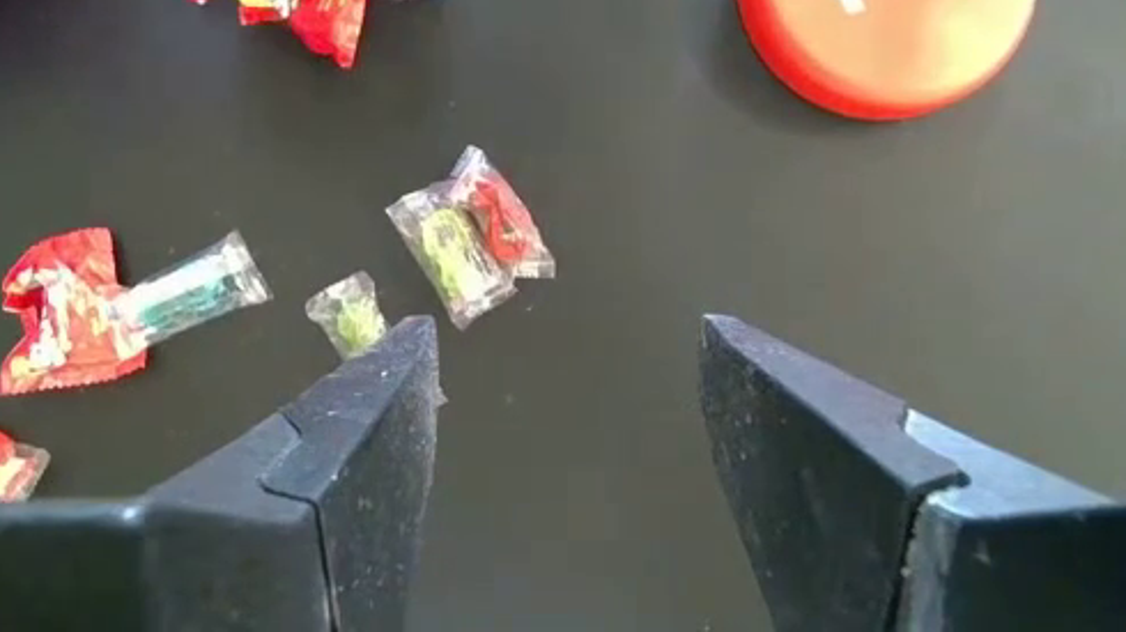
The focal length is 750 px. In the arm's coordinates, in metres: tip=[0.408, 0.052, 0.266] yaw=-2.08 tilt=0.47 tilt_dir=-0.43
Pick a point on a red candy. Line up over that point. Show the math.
Red candy: pixel (63, 288)
Where the gripper would land: (549, 311)
Gap right in the image ≈ -0.235 m
Gap up in the image ≈ 0.009 m
Image right, in the arm's axes = (cos(yaw), sin(yaw)) = (cos(-2.08), sin(-2.08)) = (-0.487, -0.873)
Image up, in the arm's axes = (-sin(yaw), cos(yaw)) = (0.873, -0.487)
Move = gap right × image right + gap up × image up = -0.235 × (-0.487, -0.873) + 0.009 × (0.873, -0.487) = (0.122, 0.201) m
New position = tip + move = (0.408, 0.052) + (0.122, 0.201) = (0.530, 0.253) m
Distance to move = √(0.122² + 0.201²) = 0.235 m
Lined up before the move (within 0.02 m)? 0.235 ≥ 0.02, so no
